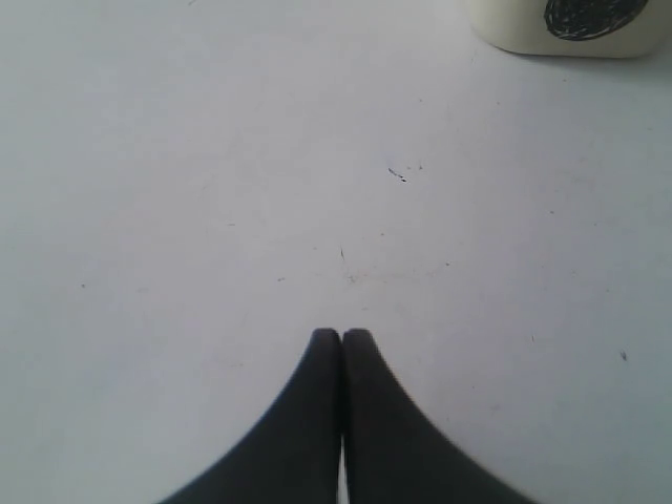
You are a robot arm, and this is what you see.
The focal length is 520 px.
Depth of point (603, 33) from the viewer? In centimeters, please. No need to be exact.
41 centimeters

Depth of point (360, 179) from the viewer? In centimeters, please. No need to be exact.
34 centimeters

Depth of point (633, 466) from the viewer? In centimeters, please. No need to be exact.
23 centimeters

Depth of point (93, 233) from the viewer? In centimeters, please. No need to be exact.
29 centimeters

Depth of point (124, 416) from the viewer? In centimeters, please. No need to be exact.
22 centimeters

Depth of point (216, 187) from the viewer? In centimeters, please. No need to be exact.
32 centimeters

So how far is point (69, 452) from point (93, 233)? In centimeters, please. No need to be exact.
12 centimeters

